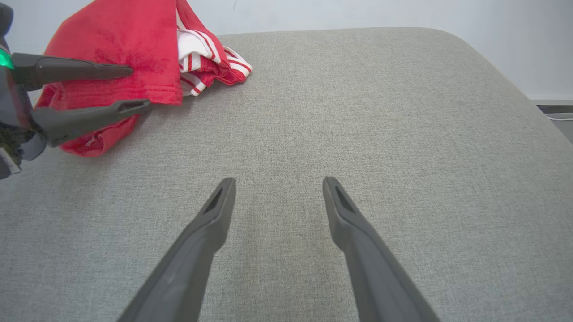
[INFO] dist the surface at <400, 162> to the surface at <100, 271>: 25.5cm
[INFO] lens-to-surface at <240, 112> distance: 22.9cm
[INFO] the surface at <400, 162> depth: 19.5cm
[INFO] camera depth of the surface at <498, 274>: 15.0cm
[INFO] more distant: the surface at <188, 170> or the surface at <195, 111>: The surface at <195, 111>
